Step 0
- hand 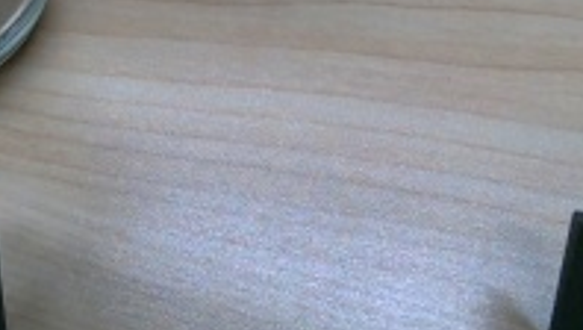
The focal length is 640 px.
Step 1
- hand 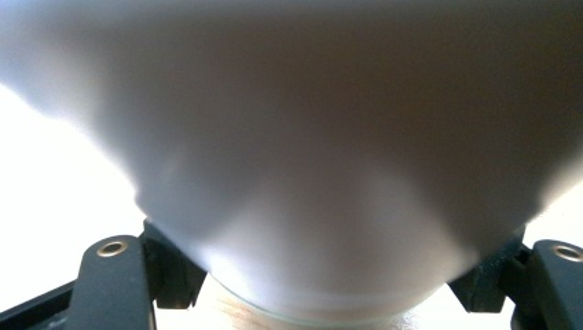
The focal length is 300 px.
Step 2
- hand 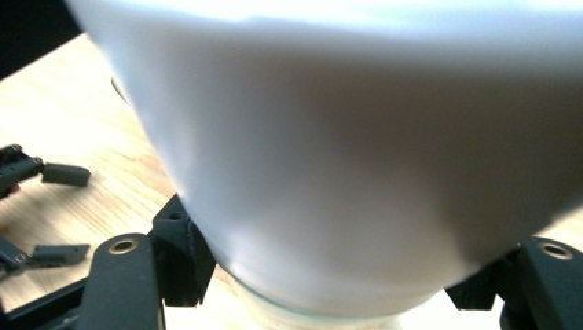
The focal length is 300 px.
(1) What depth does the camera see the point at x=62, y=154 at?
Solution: ~32.0 cm
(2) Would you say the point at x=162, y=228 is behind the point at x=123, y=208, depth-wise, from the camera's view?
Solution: Nope
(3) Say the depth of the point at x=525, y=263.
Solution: ~6.3 cm
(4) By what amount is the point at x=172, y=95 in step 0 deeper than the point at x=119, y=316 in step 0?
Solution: ~2.9 cm
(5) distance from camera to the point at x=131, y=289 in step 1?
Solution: ~5.6 cm
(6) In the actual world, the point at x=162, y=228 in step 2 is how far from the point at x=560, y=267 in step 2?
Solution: ~8.9 cm
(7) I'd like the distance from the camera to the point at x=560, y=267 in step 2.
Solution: ~6.1 cm
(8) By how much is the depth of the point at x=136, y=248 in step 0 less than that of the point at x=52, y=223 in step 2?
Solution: 13.1 cm
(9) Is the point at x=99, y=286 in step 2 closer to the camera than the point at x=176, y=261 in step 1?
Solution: Yep
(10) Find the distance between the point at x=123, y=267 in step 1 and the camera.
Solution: ~6.2 cm
